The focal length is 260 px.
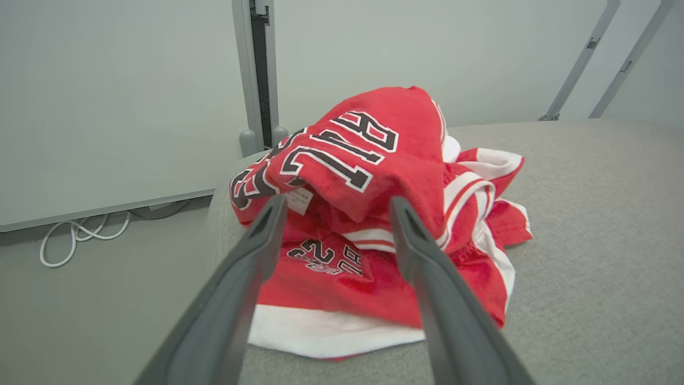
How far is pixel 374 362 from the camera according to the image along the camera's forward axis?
166 millimetres

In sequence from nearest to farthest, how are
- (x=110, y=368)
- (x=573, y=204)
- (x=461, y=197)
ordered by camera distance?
1. (x=461, y=197)
2. (x=573, y=204)
3. (x=110, y=368)

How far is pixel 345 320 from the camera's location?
0.182 m

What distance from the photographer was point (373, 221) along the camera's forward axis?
173 mm

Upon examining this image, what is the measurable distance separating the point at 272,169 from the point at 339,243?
8.8 cm

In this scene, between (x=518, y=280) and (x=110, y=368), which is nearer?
(x=518, y=280)

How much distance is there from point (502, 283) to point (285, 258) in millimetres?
162

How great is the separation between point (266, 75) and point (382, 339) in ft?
1.859

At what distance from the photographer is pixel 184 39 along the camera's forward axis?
0.473 m

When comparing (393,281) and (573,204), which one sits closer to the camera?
(393,281)

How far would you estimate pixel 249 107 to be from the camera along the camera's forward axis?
1.964ft

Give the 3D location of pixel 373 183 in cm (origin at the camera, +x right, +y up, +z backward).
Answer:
(1.8, 0.4, -14.1)

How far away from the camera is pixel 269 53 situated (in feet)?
1.770

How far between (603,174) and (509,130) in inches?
6.17

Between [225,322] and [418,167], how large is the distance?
0.409ft

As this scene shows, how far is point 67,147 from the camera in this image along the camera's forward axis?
50.6 cm

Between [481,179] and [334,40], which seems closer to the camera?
[481,179]

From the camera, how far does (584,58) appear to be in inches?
32.87

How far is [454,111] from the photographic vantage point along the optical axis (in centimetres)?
81.8

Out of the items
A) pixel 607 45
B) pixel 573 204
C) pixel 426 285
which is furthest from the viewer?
pixel 607 45

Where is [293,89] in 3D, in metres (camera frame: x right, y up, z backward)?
(-0.107, 0.237, -0.608)

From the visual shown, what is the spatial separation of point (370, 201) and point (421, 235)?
0.066 metres

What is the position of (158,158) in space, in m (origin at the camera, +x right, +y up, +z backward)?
(-0.416, 0.076, -0.593)
